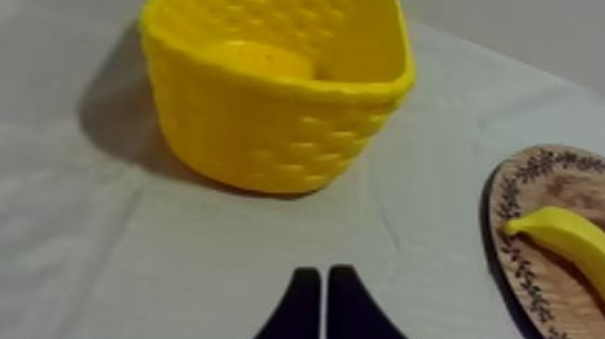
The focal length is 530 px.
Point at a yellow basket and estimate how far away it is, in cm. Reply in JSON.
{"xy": [263, 103], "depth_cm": 31.4}
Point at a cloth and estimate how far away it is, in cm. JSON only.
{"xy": [15, 240], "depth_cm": 30.4}
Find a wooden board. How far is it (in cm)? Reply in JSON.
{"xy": [565, 309], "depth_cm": 36.5}
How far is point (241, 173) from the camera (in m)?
0.364
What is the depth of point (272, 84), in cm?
30.4
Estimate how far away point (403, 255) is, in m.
0.380
